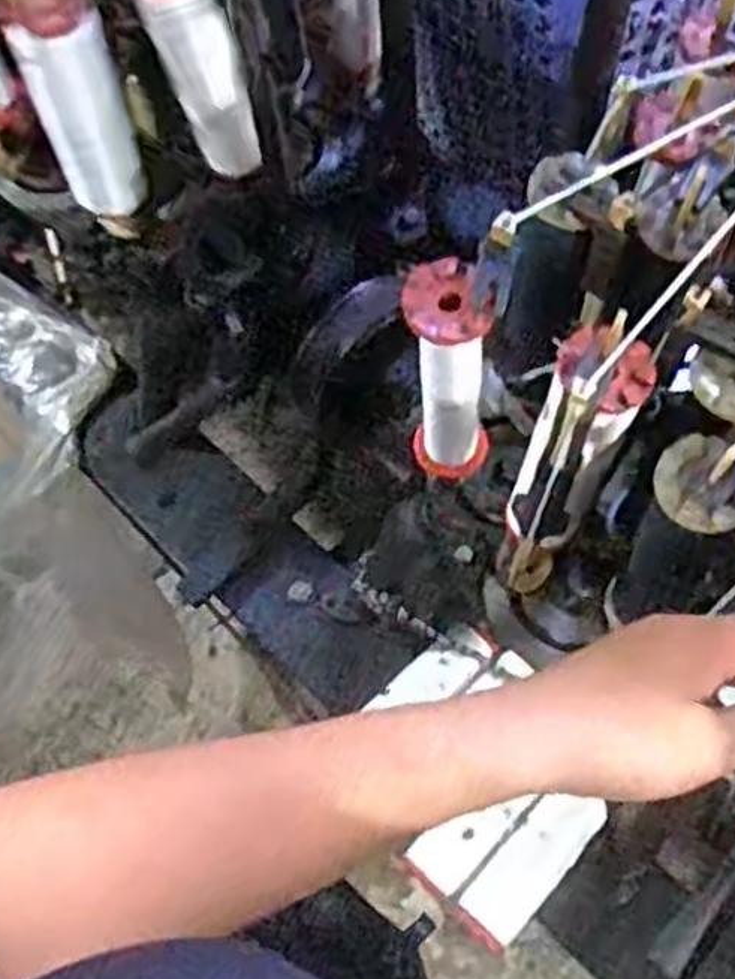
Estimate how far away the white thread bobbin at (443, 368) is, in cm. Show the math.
Edge pixels: (440, 258), (461, 480)
Actual size ≈ 11.3 cm
Apparent size = √((461 − 440)² + (480 − 258)²) = 223 px
Focal length ≈ 1020 px
Distance = focal length × actual size / apparent size = 1020 × 11.3 / 223 = 51.7 cm
